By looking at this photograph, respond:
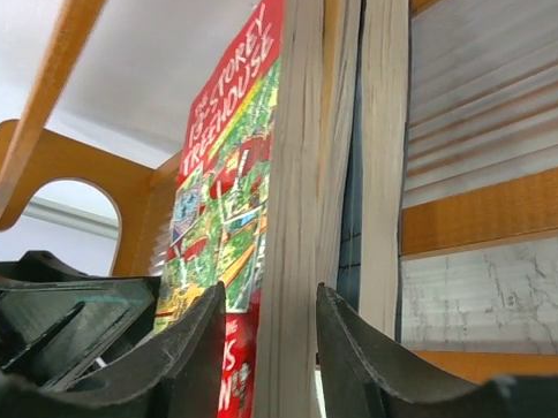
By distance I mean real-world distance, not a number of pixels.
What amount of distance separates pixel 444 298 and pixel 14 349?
0.28 meters

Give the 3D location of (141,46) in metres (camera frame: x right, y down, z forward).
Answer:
(-0.104, -0.123, 0.346)

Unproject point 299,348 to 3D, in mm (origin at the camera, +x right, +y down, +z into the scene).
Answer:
(7, 45, 144)

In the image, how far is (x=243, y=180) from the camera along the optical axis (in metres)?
0.18

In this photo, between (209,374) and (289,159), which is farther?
(289,159)

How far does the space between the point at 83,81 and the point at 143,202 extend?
0.449 feet

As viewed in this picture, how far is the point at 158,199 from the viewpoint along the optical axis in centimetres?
46.9

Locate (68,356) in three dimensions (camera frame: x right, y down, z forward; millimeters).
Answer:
(-110, 77, 229)

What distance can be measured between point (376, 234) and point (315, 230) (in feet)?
0.09

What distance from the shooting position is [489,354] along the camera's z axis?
27.6 centimetres

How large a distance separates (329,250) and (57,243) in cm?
72.1

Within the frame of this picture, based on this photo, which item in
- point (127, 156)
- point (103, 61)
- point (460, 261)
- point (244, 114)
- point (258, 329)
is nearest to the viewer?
point (258, 329)

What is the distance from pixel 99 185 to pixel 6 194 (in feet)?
0.52

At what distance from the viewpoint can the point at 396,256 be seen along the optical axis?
0.582ft

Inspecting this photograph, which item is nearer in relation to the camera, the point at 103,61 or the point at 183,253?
the point at 183,253

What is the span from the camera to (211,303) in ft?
0.41

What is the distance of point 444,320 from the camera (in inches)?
12.93

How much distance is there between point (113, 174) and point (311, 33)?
0.34 m

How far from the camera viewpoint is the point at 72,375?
0.23 meters

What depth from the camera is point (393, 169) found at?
188 mm

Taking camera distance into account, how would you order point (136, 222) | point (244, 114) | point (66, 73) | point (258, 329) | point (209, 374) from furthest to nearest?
point (136, 222) > point (244, 114) > point (66, 73) > point (258, 329) > point (209, 374)

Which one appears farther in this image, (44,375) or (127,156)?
(127,156)

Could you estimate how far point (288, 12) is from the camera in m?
0.19
